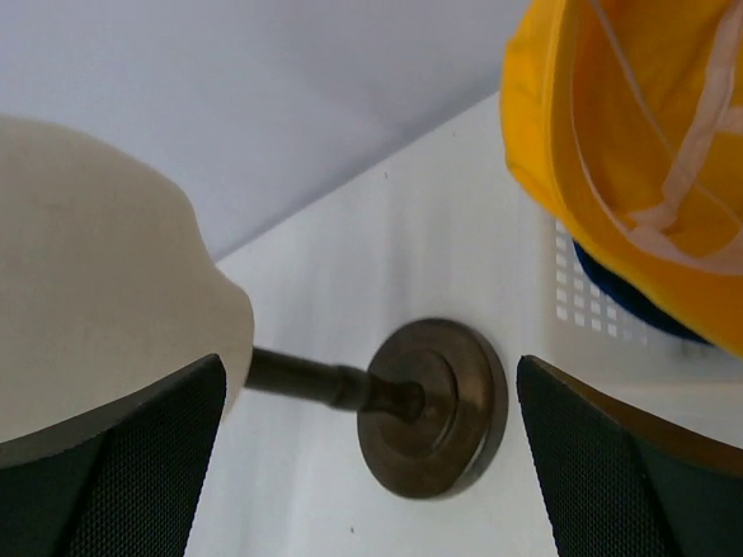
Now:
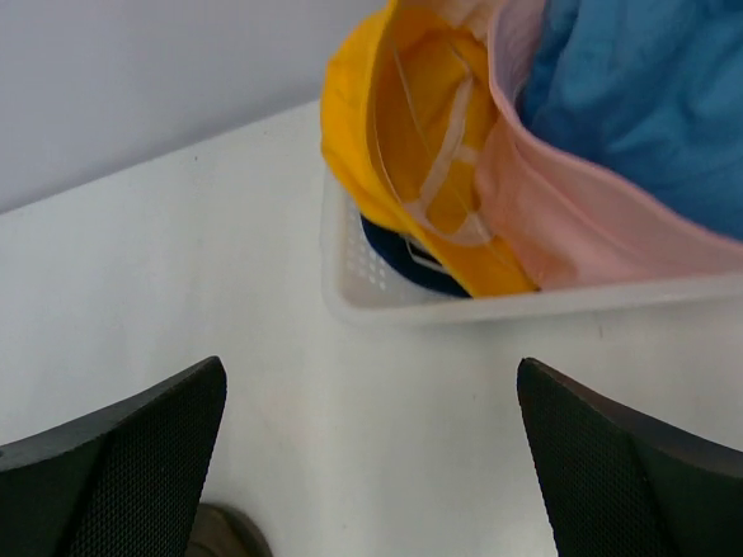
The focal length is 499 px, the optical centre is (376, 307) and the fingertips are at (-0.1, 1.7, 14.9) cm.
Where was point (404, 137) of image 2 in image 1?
[632, 119]
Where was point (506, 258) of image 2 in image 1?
out of view
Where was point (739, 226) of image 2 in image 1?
out of view
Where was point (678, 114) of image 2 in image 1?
out of view
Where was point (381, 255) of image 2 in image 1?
[604, 290]
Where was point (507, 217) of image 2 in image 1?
out of view
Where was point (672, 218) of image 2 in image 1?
out of view
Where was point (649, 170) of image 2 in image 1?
out of view
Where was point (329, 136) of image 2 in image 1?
[514, 148]
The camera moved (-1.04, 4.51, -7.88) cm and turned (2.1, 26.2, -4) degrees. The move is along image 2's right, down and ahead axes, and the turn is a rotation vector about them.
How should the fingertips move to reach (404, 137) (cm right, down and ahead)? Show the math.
In image 1: (632, 119)
Lens distortion: small
With the camera's turn undone = (632, 119) rotated by (-2.1, -26.2, 4) degrees = (393, 168)
Parallax in y = 168 - 137 = 31 px
Pixels from centre = 168 - 307 = -139 px
Depth = (focal length · move down - pixels from centre · move ahead) / parallax = (499 · 4.51 - (-139) · (-7.88)) / 31 = (2250.49 - 1095.32) / 31 = 1155.17 / 31 = 37.3 cm
Right of the camera = (x - centre x) · depth / focal length = (404 - 376) · 37.3 / 499 = 2.1 cm
Down from the camera = (y - centre y) · depth / focal length = (137 - 307) · 37.3 / 499 = -12.7 cm
From the fingertips = (right, down, depth) - fingertips = (2.1, -12.7, 37.3) - (-0.1, 1.7, 14.9) = (2.2, -14.4, 22.4) cm
Between the fingers? no
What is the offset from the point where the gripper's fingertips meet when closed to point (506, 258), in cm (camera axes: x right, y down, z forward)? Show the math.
In image 1: out of view, so can't triangulate
Depth ≈ 35.8 cm
Right of the camera = (x - centre x) · depth / focal length = (506 - 376) · 35.8 / 499 = 9.3 cm
Down from the camera = (y - centre y) · depth / focal length = (258 - 307) · 35.8 / 499 = -3.5 cm
From the fingertips = (right, down, depth) - fingertips = (9.3, -3.5, 35.8) - (-0.1, 1.7, 14.9) = (9.4, -5.2, 20.9) cm
Between the fingers? no
